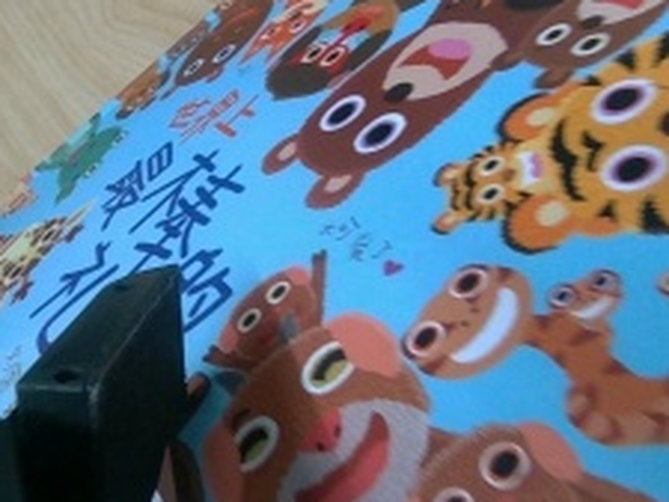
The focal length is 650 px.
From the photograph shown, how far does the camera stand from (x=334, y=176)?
0.124 metres

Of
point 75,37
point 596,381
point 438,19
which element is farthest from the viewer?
point 75,37

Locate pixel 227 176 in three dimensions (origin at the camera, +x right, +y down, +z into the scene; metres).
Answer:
(-0.027, -0.018, 0.162)

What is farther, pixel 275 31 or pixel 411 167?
pixel 275 31

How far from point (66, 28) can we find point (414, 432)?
1.086ft

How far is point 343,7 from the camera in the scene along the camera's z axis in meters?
0.193

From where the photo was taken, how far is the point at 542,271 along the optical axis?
0.259 feet

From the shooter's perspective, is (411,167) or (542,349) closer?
(542,349)

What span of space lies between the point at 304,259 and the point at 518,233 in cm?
3.7

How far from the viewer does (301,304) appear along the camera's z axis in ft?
0.324

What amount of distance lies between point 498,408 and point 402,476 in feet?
0.043

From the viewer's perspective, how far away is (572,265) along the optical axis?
0.077m

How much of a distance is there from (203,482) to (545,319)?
0.049 meters

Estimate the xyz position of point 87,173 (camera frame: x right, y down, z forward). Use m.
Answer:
(-0.086, -0.027, 0.222)

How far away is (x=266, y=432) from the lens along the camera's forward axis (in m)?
0.086

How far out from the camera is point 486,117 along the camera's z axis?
0.103 m

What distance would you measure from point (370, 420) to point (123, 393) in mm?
29

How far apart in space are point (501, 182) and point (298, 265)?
3.6 cm

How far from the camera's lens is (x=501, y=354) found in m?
0.075

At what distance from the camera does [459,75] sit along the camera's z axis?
12.1 centimetres

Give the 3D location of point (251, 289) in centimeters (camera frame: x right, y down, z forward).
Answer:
(-1.5, 0.7, 11.3)

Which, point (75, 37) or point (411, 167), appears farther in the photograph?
point (75, 37)

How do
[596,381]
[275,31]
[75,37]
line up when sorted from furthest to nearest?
[75,37] → [275,31] → [596,381]
